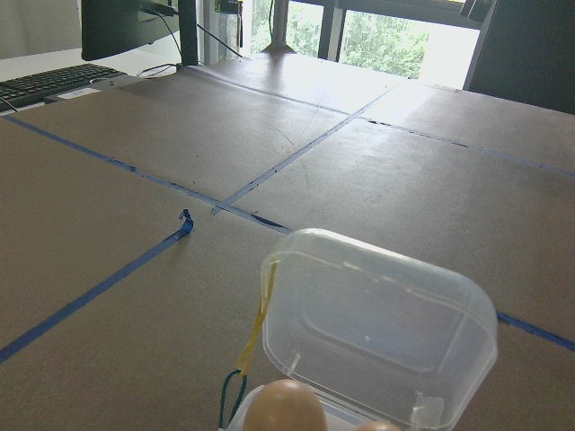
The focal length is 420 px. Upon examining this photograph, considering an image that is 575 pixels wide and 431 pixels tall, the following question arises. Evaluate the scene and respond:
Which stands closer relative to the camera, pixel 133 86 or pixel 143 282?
pixel 143 282

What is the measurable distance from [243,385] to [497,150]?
61.9 cm

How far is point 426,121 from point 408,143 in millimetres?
136

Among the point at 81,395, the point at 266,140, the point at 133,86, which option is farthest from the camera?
the point at 133,86

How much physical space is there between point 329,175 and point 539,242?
26.0 centimetres

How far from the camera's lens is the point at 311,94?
868 mm

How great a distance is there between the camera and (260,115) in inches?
28.78

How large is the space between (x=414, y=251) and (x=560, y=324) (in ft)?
0.457

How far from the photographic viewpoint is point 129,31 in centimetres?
77.6

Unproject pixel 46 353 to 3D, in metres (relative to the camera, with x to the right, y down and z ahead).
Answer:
(-0.165, 0.093, 0.284)

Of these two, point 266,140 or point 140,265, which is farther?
point 266,140

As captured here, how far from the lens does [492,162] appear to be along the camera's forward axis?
65.5 centimetres

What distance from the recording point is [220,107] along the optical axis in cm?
74.1

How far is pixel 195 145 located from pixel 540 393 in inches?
19.38

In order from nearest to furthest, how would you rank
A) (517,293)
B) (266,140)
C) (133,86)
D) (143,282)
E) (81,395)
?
(81,395) < (143,282) < (517,293) < (266,140) < (133,86)

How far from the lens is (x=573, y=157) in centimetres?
71.2

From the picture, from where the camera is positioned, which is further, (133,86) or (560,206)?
(133,86)

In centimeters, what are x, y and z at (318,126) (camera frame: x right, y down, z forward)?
(5.3, -15.6, 71.4)

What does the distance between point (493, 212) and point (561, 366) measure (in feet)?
0.787

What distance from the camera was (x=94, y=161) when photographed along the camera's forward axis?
0.525m

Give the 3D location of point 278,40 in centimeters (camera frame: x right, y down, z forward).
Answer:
(-2.6, -47.8, 112.8)

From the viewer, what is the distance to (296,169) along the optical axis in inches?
22.29

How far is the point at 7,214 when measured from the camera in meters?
0.413
